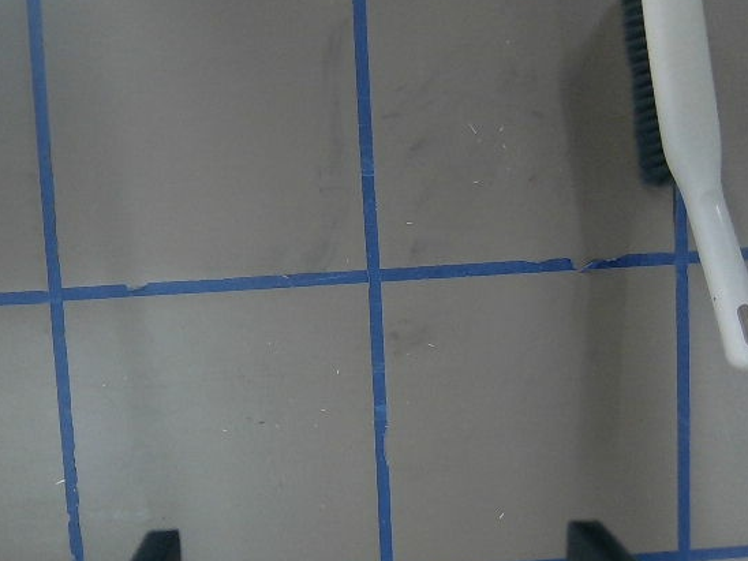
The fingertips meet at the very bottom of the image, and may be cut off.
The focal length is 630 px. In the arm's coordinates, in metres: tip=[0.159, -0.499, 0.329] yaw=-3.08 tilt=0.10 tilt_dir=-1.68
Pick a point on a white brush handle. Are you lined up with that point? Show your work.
White brush handle: at (681, 74)
Spot straight below the gripper: (335, 383)
Offset right in the picture ≈ 0.236 m
Offset up in the picture ≈ 0.210 m
Picture right, in the arm's axes = (cos(yaw), sin(yaw)) = (cos(-3.08), sin(-3.08)) = (-0.998, -0.062)
Picture up, in the arm's axes = (-sin(yaw), cos(yaw)) = (0.062, -0.998)
Move = offset right * picture right + offset up * picture up = 0.236 * (-0.998, -0.062) + 0.210 * (0.062, -0.998) = (-0.223, -0.224) m
Goal = tip + move = (0.159, -0.499) + (-0.223, -0.224) = (-0.064, -0.723) m
Distance to move = sqrt((-0.223)^2 + (-0.224)^2) = 0.316 m
Lined up (within 0.02 m)? 0.316 >= 0.02, so no
